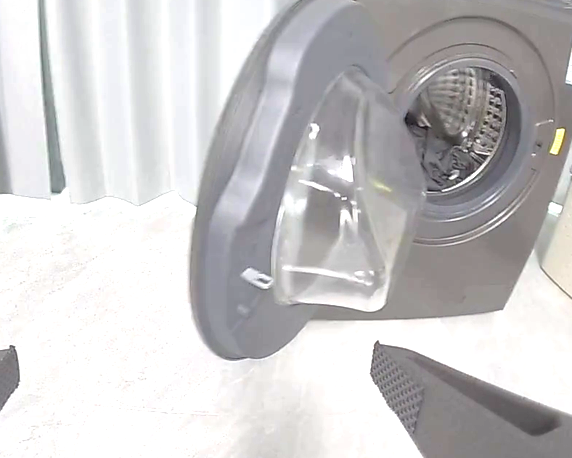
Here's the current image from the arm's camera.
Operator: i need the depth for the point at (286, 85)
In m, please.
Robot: The camera is 0.284 m from the point at (286, 85).
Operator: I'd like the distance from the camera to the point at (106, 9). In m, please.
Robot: About 0.879 m from the camera.
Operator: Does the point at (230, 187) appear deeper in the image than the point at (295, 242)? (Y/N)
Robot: N
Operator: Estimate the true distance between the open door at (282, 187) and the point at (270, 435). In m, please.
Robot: Around 0.538 m, point to point.
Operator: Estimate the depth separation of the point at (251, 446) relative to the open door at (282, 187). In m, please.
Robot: by 0.322 m
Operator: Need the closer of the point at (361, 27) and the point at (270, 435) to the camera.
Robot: The nearer one is the point at (361, 27).
